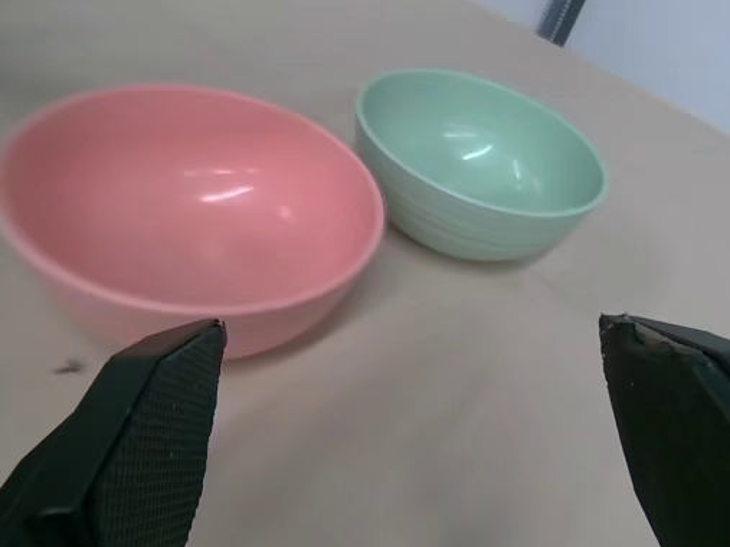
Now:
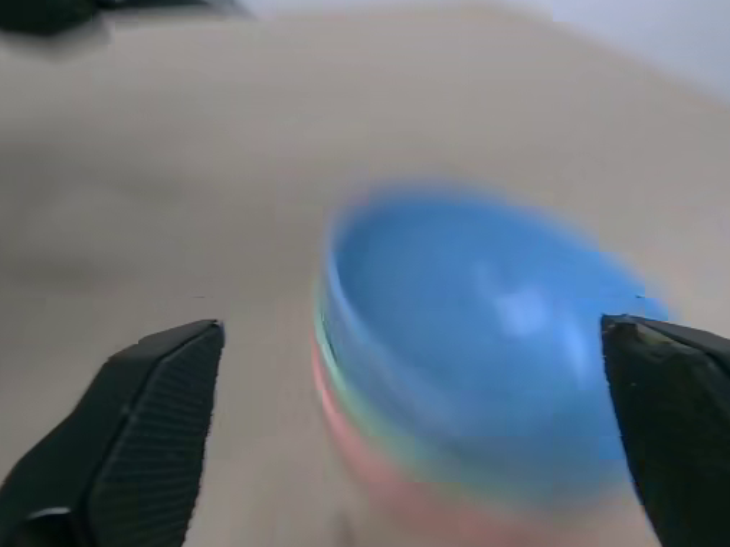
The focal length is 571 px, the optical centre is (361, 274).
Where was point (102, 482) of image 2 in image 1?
on the gripper
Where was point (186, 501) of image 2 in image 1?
on the gripper
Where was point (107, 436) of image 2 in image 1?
on the gripper
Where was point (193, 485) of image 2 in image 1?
on the gripper
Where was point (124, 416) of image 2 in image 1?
on the gripper
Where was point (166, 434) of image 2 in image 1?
on the gripper
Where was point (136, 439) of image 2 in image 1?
on the gripper
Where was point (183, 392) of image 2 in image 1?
on the gripper
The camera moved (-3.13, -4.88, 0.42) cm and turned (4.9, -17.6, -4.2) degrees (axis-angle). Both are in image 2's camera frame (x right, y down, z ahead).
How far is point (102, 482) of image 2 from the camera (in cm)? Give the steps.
In image 1: it moves with the camera, so can't triangulate
Depth by eye ≈ 5.9 cm
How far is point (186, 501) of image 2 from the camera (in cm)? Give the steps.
In image 1: it moves with the camera, so can't triangulate
Depth by eye ≈ 8.1 cm
